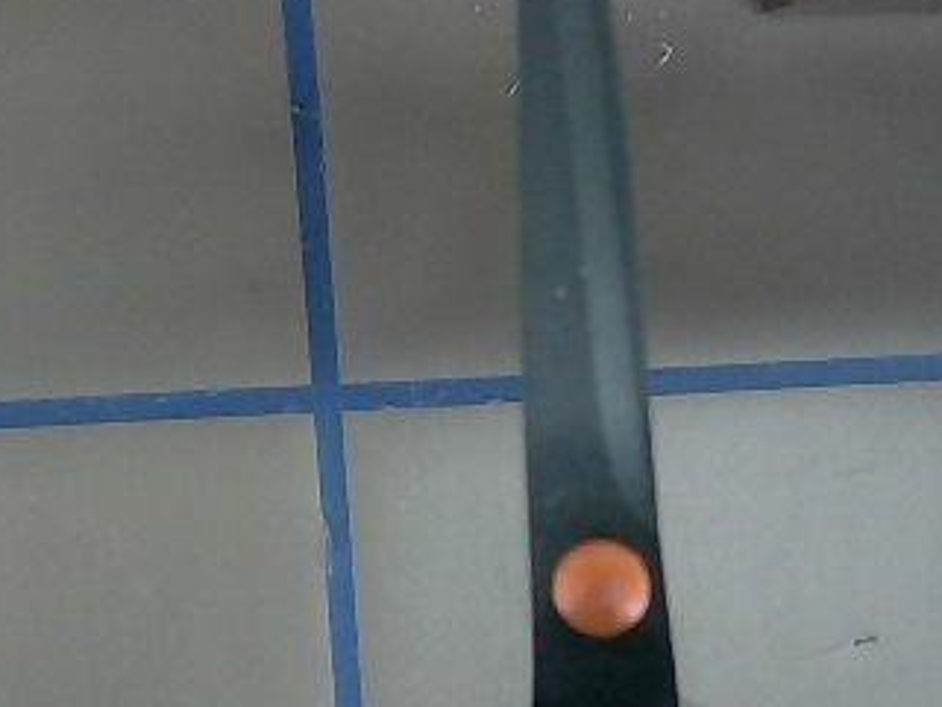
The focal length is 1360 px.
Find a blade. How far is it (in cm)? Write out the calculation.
Pixel: (603, 690)
Endpoints: (524, 284), (635, 281)
Size in the image = sqrt((635 - 524)**2 + (284 - 281)**2) = 111 px
Real size ~ 1.2 cm
Depth = focal length * real size / size in the image = 1360 * 1.2 / 111 = 14.7 cm
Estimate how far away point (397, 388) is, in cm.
48.2
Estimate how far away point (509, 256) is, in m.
0.478
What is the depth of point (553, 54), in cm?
14.4
